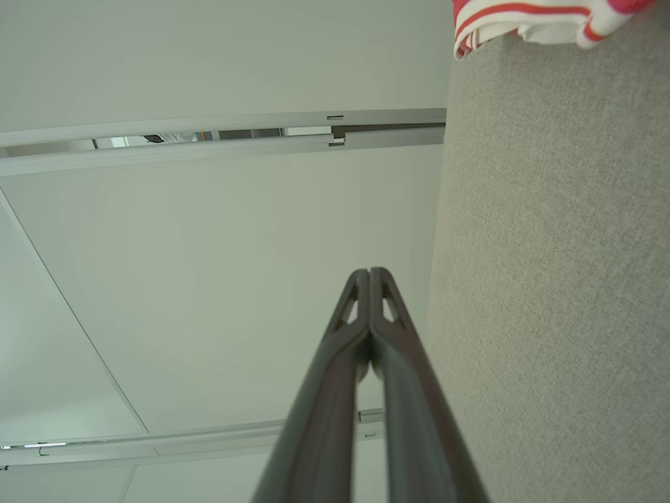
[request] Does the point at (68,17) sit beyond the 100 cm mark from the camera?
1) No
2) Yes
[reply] 1
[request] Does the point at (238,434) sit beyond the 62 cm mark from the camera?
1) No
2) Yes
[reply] 2
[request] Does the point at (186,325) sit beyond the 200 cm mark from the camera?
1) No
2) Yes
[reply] 1
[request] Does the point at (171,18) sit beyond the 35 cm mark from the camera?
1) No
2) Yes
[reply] 2
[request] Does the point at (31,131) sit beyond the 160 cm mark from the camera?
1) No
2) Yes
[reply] 1
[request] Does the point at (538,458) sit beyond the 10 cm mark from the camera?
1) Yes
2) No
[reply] 1
